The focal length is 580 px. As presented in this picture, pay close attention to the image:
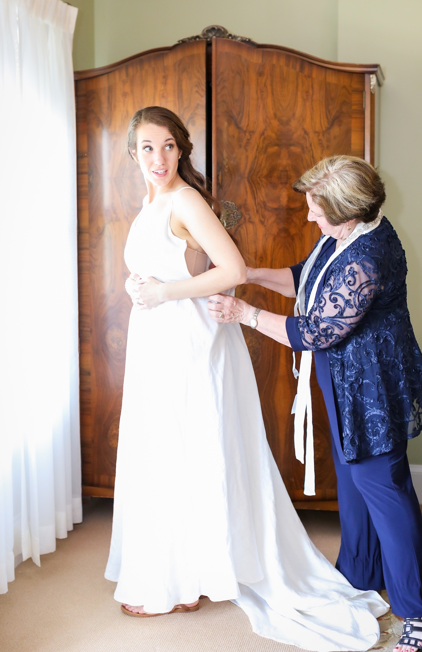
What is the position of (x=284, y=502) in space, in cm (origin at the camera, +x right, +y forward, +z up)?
(27, 209, -64)

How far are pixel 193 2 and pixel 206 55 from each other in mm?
844

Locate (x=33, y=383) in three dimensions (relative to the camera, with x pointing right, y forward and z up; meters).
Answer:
(-0.72, 2.34, -0.24)

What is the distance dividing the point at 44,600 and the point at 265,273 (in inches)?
57.2

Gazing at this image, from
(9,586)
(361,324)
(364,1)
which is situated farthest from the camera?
(364,1)

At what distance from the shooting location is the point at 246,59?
8.03 ft

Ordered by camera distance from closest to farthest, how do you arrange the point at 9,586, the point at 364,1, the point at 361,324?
1. the point at 361,324
2. the point at 9,586
3. the point at 364,1

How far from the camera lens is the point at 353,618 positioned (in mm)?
1873

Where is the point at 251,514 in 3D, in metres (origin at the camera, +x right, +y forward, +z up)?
(0.14, 1.97, -0.64)

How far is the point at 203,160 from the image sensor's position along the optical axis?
2.49 metres

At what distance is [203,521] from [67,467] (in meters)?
0.91

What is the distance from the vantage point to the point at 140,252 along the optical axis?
1.94m

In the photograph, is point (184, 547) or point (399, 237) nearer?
point (184, 547)

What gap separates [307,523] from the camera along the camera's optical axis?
9.23ft

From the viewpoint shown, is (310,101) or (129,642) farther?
(310,101)

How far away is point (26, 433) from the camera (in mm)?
2294

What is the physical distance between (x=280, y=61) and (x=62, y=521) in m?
2.20

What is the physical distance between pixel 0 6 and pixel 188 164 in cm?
88

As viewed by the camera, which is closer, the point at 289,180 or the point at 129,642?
the point at 129,642

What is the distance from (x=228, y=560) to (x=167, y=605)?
0.27 metres

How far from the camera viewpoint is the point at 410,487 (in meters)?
1.85

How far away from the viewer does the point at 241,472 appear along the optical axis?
195 centimetres

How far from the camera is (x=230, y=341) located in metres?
2.02
